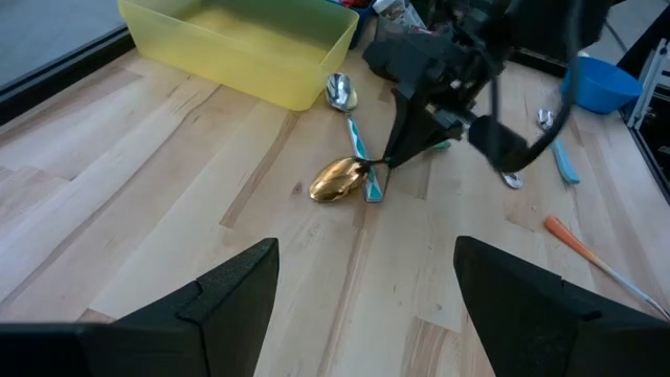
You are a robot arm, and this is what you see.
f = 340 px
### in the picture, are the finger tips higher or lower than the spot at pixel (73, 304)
In the picture, the finger tips appear higher than the spot at pixel (73, 304).

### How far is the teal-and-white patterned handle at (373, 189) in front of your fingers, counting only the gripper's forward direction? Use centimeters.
Still 22.5 centimeters.

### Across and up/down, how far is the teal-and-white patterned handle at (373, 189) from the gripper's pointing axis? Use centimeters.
Move 2.4 centimeters to the right and 5.8 centimeters down.

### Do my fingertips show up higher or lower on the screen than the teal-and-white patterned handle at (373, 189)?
In the photo, the fingertips appear lower than the teal-and-white patterned handle at (373, 189).

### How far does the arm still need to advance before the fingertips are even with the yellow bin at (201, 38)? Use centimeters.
Something like 31.5 centimeters.

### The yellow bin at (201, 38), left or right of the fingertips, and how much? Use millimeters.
Best guess: 164 millimeters to the left.

